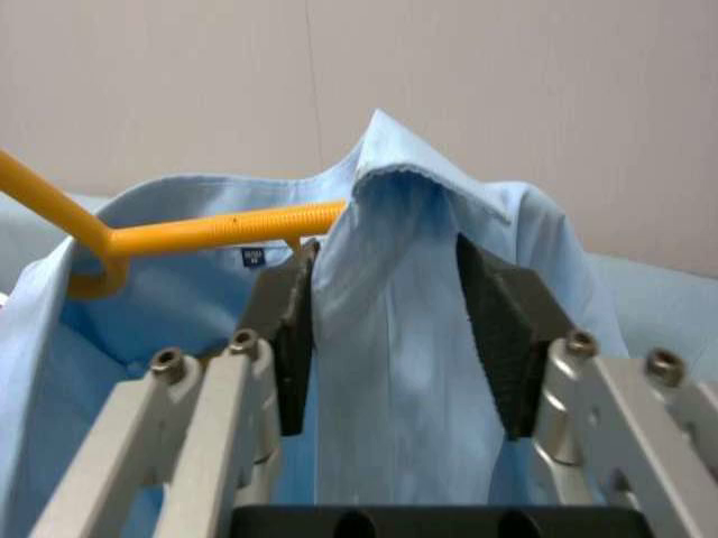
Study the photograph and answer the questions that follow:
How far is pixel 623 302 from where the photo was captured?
0.50 m
